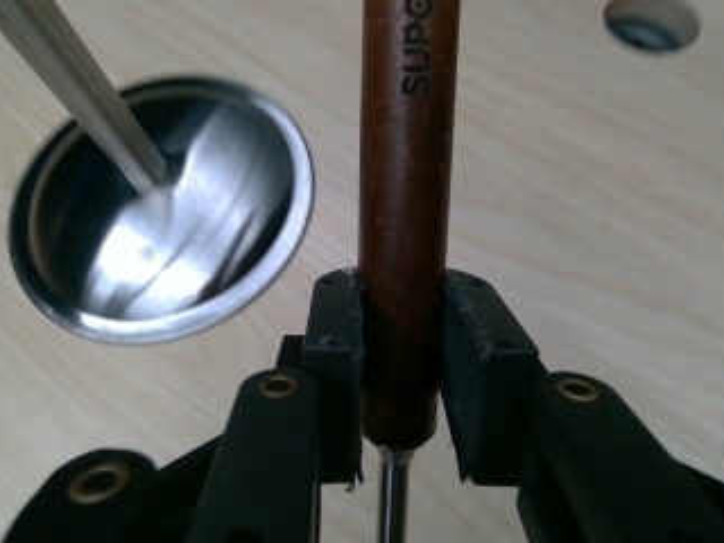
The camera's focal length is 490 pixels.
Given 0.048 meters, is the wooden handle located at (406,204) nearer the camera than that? no
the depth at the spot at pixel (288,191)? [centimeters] 23.1
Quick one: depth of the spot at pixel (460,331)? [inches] 3.1
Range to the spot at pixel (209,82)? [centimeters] 25.6
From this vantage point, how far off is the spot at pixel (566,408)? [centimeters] 6.3
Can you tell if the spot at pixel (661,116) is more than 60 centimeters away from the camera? no
